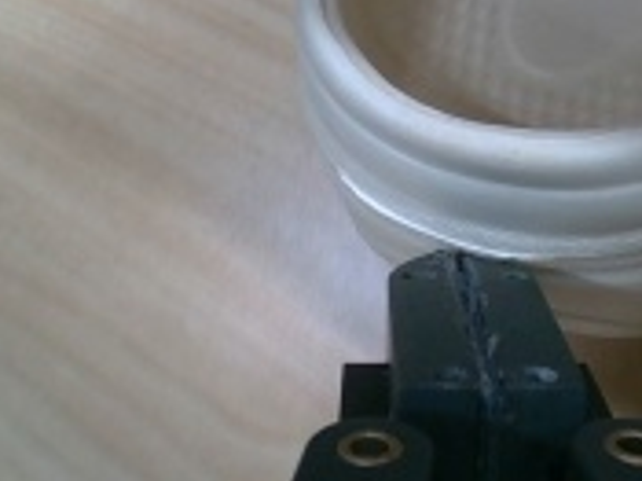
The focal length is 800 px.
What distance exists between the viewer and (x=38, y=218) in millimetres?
195

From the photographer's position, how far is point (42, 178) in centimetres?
20.1

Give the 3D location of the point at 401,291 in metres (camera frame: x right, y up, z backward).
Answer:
(0.010, -0.006, -0.096)

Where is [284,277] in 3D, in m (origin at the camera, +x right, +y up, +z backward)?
(-0.007, -0.008, -0.165)

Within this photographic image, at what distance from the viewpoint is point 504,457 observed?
0.244 ft

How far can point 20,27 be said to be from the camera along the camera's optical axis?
9.06 inches

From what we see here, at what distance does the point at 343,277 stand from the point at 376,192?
5.0 centimetres

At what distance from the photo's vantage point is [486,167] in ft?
0.306

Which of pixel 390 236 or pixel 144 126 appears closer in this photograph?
pixel 390 236

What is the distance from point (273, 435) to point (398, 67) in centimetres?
7.2

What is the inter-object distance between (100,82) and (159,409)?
91 millimetres

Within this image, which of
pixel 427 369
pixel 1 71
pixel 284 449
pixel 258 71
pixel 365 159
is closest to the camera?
pixel 427 369

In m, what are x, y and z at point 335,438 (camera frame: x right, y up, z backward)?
(0.001, -0.018, -0.072)

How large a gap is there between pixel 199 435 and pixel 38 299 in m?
0.055

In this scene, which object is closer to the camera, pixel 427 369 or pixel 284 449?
pixel 427 369

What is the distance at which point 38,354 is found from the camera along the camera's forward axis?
0.582 feet

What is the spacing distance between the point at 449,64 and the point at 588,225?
43 millimetres

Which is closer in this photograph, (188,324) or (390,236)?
(390,236)

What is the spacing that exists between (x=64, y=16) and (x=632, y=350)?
17.5cm

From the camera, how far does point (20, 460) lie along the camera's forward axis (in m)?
0.167

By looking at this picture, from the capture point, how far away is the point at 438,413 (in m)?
0.077

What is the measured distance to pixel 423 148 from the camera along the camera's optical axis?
0.315 feet

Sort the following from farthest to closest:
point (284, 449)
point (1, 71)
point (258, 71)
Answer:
point (1, 71) → point (258, 71) → point (284, 449)
